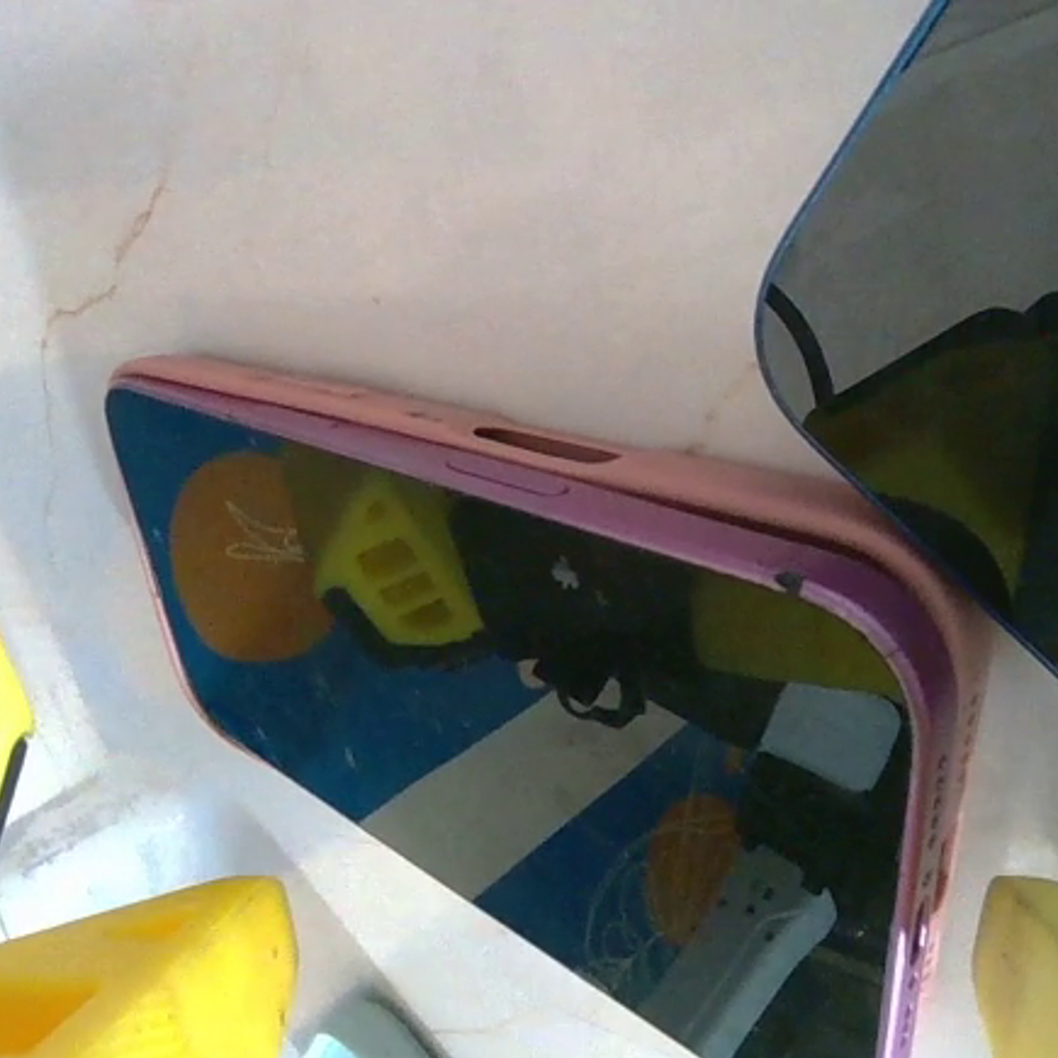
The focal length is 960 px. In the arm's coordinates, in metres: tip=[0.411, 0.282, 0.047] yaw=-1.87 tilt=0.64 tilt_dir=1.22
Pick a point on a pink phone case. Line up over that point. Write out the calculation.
Pink phone case: pixel (743, 516)
Where the gripper would land: (719, 843)
Gap right in the picture ≈ -0.001 m
Gap up in the picture ≈ 0.037 m
Picture right, in the arm's axes = (cos(yaw), sin(yaw)) = (cos(-1.87), sin(-1.87)) = (-0.295, -0.956)
Picture up, in the arm's axes = (-sin(yaw), cos(yaw)) = (0.956, -0.295)
Move = gap right × picture right + gap up × picture up = -0.001 × (-0.295, -0.956) + 0.037 × (0.956, -0.295) = (0.036, -0.010) m
Target = tip + move = (0.411, 0.282) + (0.036, -0.010) = (0.447, 0.272) m
Length of the move = √(0.036² + (-0.010)²) = 0.037 m
Lined up before the move (within 0.02 m)? 0.037 ≥ 0.02, so no
